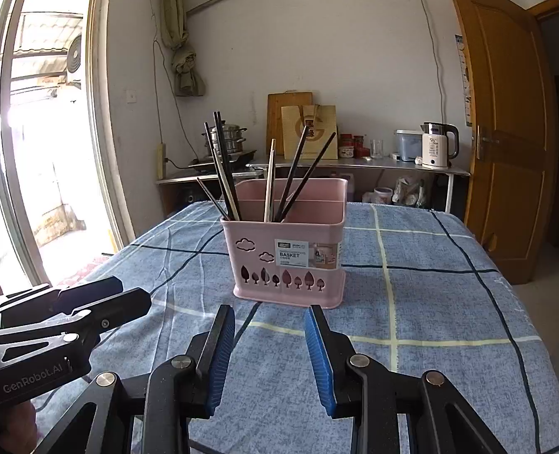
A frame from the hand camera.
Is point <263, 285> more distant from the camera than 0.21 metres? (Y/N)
Y

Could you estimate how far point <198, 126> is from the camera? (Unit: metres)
~1.776 metres

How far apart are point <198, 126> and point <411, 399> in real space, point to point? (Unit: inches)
~79.3 inches

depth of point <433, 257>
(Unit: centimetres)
~37.2 centimetres

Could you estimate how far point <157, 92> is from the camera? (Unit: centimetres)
~138.8 centimetres

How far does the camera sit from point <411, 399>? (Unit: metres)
~0.058 metres

